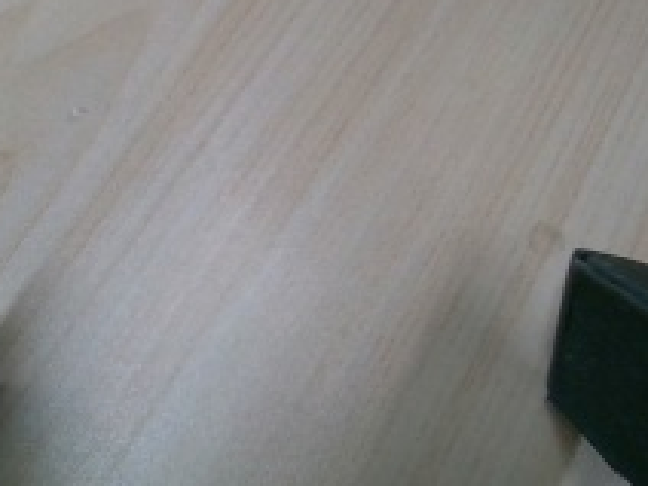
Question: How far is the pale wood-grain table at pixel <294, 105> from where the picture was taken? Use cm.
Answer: approx. 12.8 centimeters

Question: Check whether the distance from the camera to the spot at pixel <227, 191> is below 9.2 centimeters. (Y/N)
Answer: N

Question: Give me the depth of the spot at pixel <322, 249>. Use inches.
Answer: approx. 4.6 inches

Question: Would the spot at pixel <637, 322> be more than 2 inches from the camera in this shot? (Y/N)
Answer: Y

